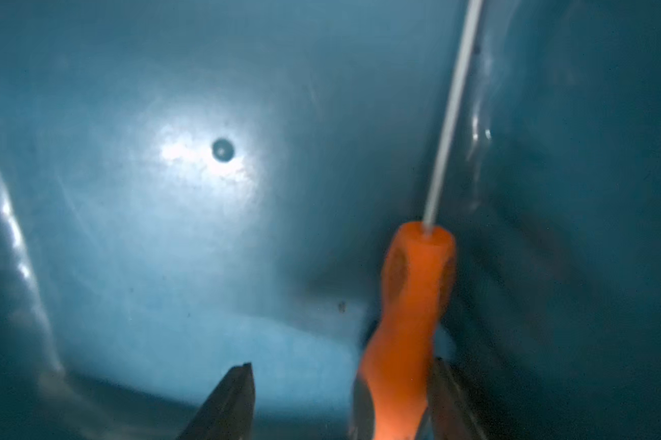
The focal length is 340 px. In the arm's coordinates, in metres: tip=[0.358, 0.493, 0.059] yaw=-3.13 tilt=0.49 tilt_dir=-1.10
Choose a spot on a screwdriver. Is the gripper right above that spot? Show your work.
Screwdriver: pixel (408, 313)
Going straight down, the gripper lands at: (354, 345)
Offset right in the picture ≈ 0.019 m
Offset up in the picture ≈ 0.020 m
Picture right, in the arm's axes = (cos(yaw), sin(yaw)) = (cos(-3.13), sin(-3.13)) = (-1.000, -0.012)
Picture up, in the arm's axes = (-sin(yaw), cos(yaw)) = (0.012, -1.000)
Move = offset right × picture right + offset up × picture up = 0.019 × (-1.000, -0.012) + 0.020 × (0.012, -1.000) = (-0.019, -0.020) m
Target = tip + move = (0.358, 0.493) + (-0.019, -0.020) = (0.339, 0.473) m
Distance to move = √((-0.019)² + (-0.020)²) = 0.028 m
Lined up (within 0.02 m)? 0.028 ≥ 0.02, so no
